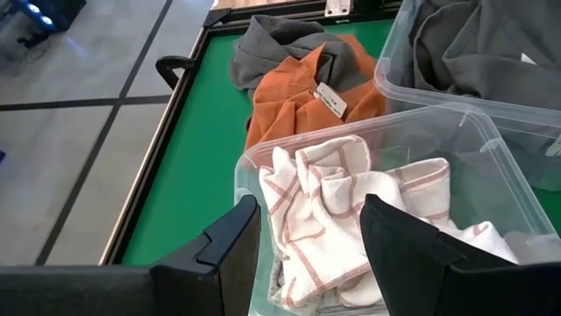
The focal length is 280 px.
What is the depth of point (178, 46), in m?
2.143
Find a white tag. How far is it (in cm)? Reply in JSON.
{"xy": [331, 99], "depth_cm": 39.4}
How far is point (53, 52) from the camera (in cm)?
259.2
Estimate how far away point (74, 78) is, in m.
2.301
